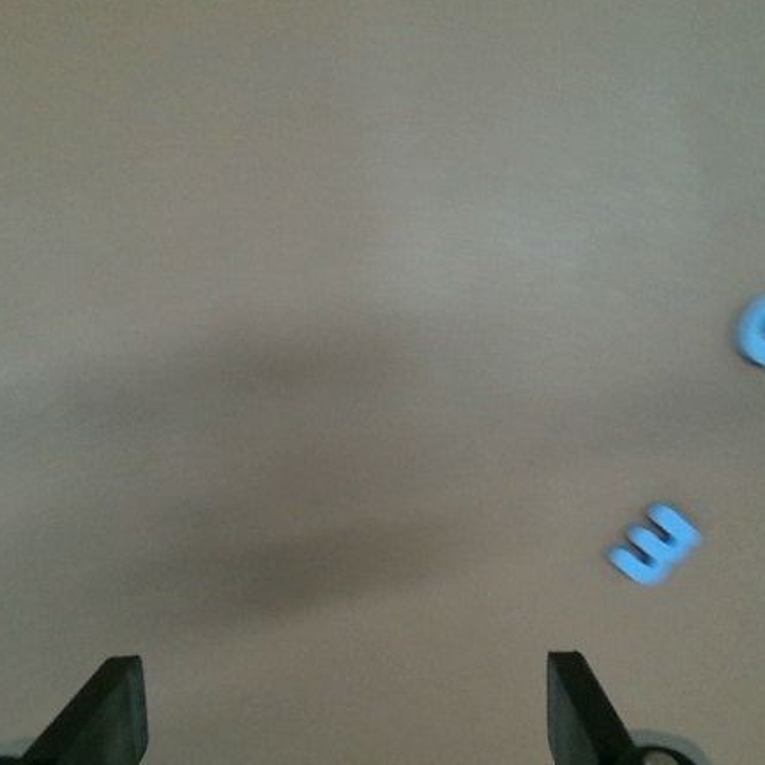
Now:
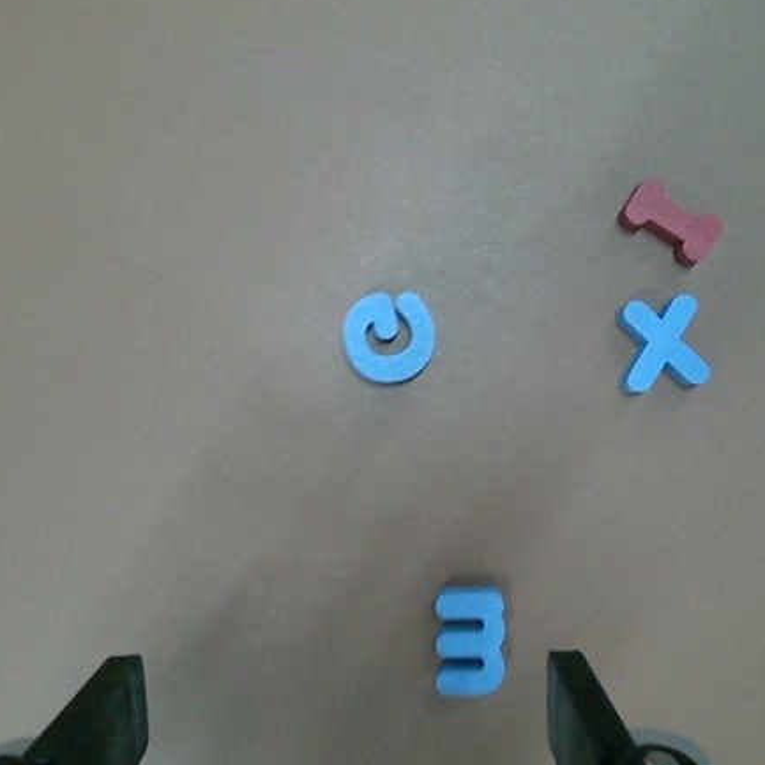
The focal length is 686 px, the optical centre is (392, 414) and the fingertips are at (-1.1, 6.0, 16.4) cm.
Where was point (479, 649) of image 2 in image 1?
[657, 553]
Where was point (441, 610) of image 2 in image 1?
[653, 512]
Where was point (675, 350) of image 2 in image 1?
out of view
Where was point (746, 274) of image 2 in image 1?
out of view
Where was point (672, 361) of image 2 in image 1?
out of view
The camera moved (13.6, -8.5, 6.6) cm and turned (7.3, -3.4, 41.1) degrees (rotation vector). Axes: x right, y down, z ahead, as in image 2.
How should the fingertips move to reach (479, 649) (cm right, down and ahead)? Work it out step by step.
In image 1: (657, 553)
Lens distortion: small
With the camera's turn undone = (657, 553) rotated by (-7.3, 3.4, -41.1) degrees = (764, 409)
Parallax in x = 764 - 479 = 285 px
Pixels from centre = 764 - 392 = 372 px
Depth = (focal length × move right - pixels from centre × move ahead) / parallax = (686 × 13.6 - 372 × 6.6) / 285 = (9329.6 - 2455.2) / 285 = 6874.4 / 285 = 24.1 cm
Right of the camera = (x - centre x) × depth / focal length = (479 - 392) × 24.1 / 686 = 3.1 cm
Down from the camera = (y - centre y) × depth / focal length = (649 - 414) × 24.1 / 686 = 8.3 cm
Offset = (right, down, depth) - fingertips = (3.1, 8.3, 24.1) - (-1.1, 6.0, 16.4) = (4.2, 2.3, 7.7) cm
Is that point where the fingertips would close? no
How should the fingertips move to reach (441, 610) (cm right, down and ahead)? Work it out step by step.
In image 1: (653, 512)
Lens distortion: small
With the camera's turn undone = (653, 512) rotated by (-7.3, 3.4, -41.1) degrees = (731, 380)
Parallax in x = 731 - 441 = 290 px
Pixels from centre = 731 - 392 = 339 px
Depth = (focal length × move right - pixels from centre × move ahead) / parallax = (686 × 13.6 - 339 × 6.6) / 290 = (9329.6 - 2237.4) / 290 = 7092.2 / 290 = 24.5 cm
Right of the camera = (x - centre x) × depth / focal length = (441 - 392) × 24.5 / 686 = 1.8 cm
Down from the camera = (y - centre y) × depth / focal length = (610 - 414) × 24.5 / 686 = 7.0 cm
Offset = (right, down, depth) - fingertips = (1.8, 7.0, 24.5) - (-1.1, 6.0, 16.4) = (2.9, 1.0, 8.1) cm
Is that point where the fingertips would close? no
